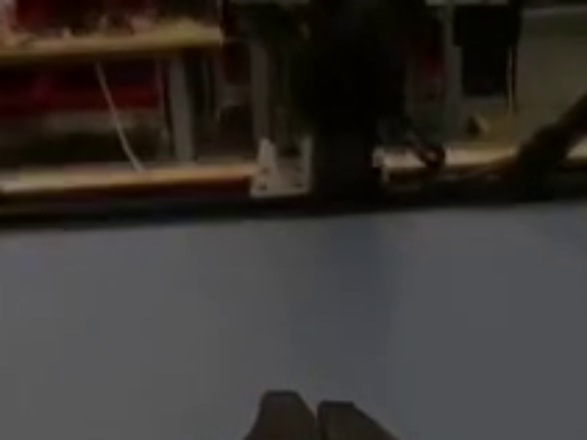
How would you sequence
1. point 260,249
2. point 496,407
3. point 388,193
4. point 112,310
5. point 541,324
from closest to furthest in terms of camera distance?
1. point 496,407
2. point 541,324
3. point 112,310
4. point 260,249
5. point 388,193

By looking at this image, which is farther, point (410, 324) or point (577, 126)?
point (577, 126)

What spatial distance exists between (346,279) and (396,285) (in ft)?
0.12

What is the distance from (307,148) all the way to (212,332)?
26.2 centimetres

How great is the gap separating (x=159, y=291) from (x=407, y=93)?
25.1 cm

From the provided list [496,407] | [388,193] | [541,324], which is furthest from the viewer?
[388,193]

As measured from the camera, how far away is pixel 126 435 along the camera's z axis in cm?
44.5

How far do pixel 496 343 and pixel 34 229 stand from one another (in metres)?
0.43

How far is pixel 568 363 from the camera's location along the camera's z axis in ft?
1.62

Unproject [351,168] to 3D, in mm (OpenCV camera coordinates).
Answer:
(48, -42, 765)

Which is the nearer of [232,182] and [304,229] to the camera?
[304,229]

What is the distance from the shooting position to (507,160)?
773mm

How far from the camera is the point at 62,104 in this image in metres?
3.52

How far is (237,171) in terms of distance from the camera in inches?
33.93

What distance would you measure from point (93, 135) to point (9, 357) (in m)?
3.11

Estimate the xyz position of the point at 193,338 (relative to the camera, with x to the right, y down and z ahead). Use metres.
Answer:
(-0.062, 0.073, 0.549)

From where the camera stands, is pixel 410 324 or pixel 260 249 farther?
pixel 260 249

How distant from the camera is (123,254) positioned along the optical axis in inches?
27.59

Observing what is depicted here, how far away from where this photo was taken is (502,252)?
66.0cm

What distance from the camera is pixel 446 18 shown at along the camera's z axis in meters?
0.58

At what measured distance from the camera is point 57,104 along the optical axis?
3.52m

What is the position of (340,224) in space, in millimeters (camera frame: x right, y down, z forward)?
(37, 4, 736)

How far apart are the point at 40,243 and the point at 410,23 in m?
0.36
